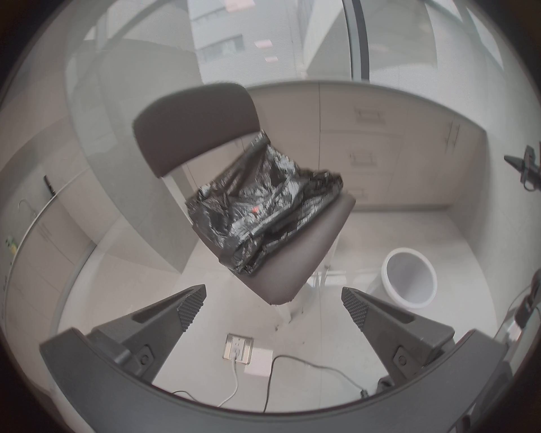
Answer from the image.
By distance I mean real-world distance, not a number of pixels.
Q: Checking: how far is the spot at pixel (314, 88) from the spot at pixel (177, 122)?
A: 53.2 cm or so.
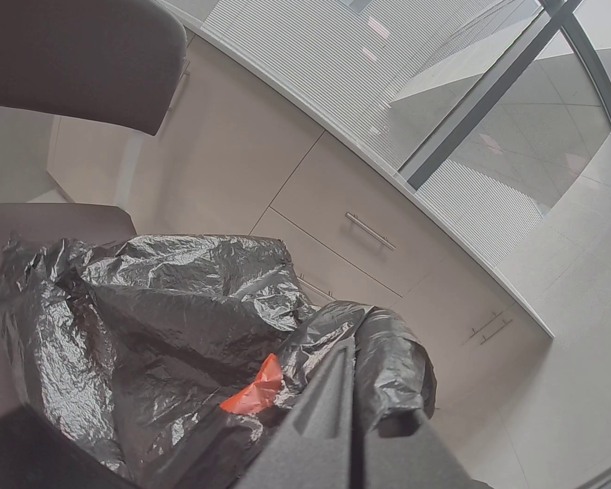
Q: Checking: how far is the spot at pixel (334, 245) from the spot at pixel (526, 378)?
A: 105.9 cm or so.
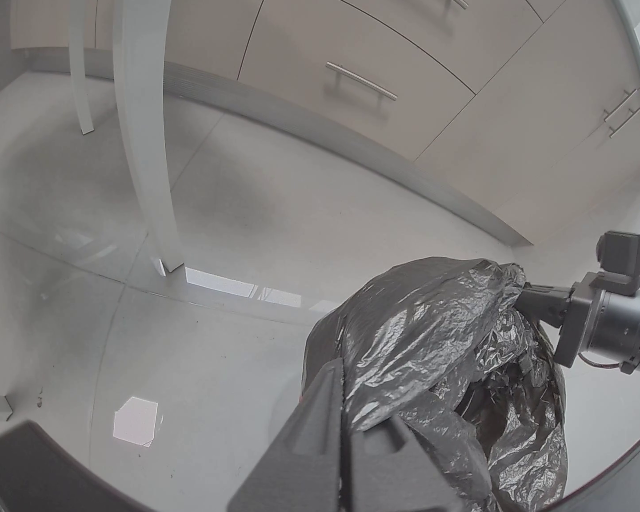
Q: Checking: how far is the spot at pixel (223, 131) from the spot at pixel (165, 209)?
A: 36.5 cm or so.
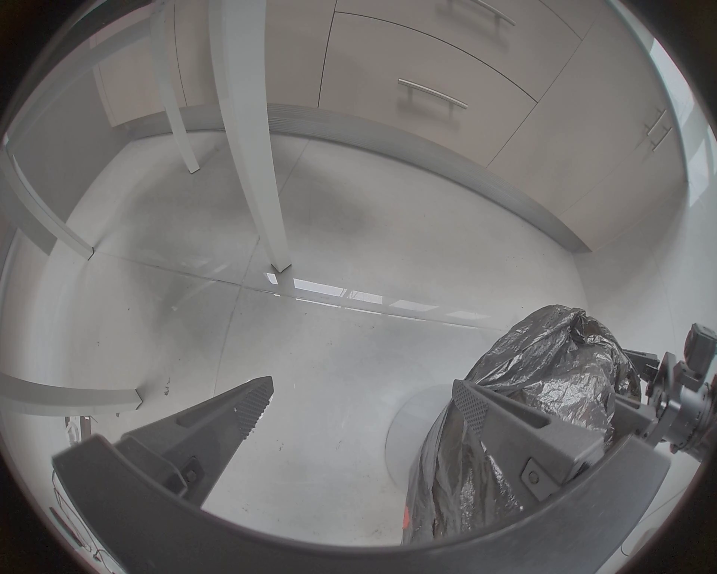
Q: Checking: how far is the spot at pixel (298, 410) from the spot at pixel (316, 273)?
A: 21.0 cm or so.
